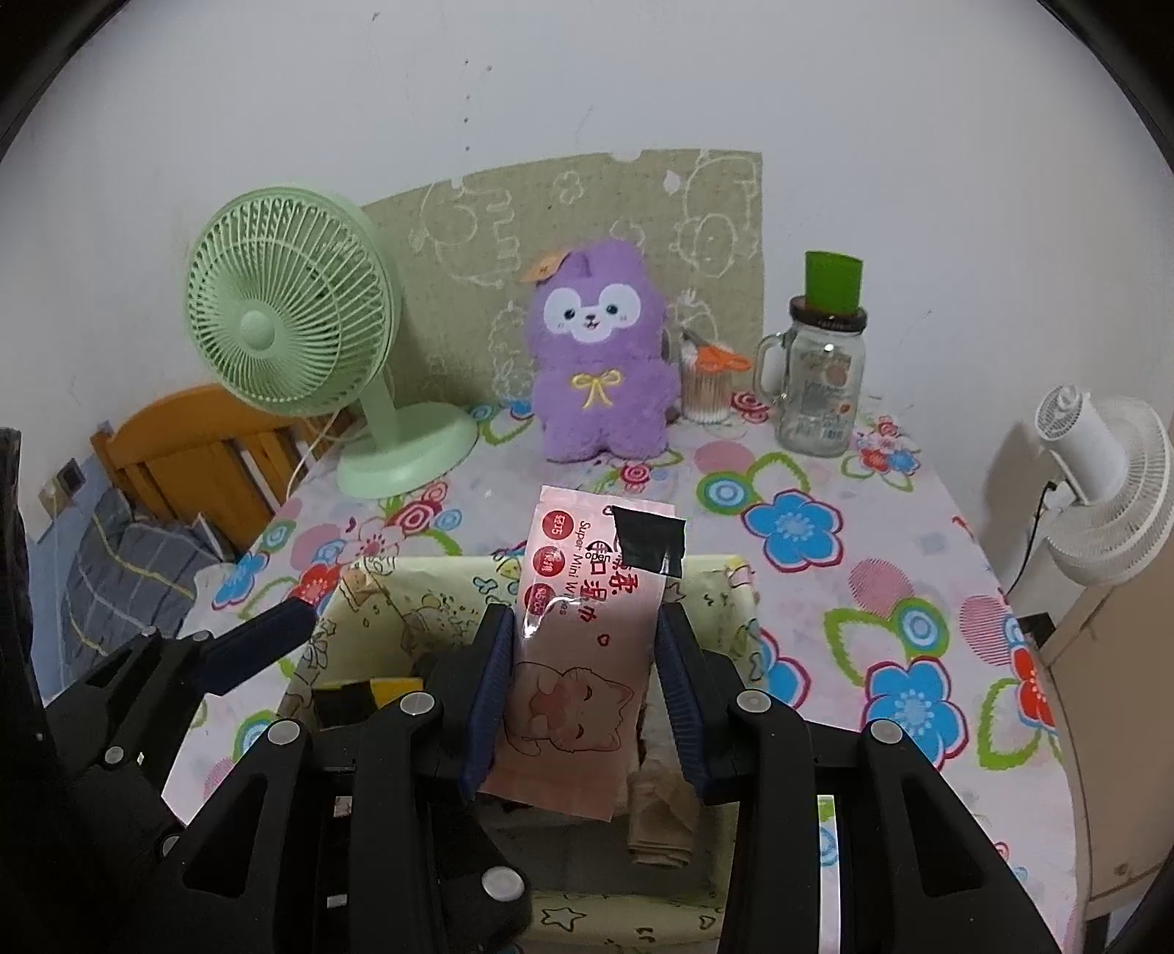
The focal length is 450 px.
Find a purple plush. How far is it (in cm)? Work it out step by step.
Position in the image: (605, 389)
Endpoints: (534, 357), (660, 346)
Size in the image = sqrt((660 - 534)^2 + (357 - 346)^2) = 126 px
Actual size: about 11.8 cm
Distance from the camera = focal length * actual size / size in the image = 450 * 11.8 / 126 = 42.1 cm
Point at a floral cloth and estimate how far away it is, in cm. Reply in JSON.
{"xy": [882, 607], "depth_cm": 25.4}
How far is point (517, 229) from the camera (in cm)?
41.6
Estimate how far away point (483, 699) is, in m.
0.08
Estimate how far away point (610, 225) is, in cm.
40.6
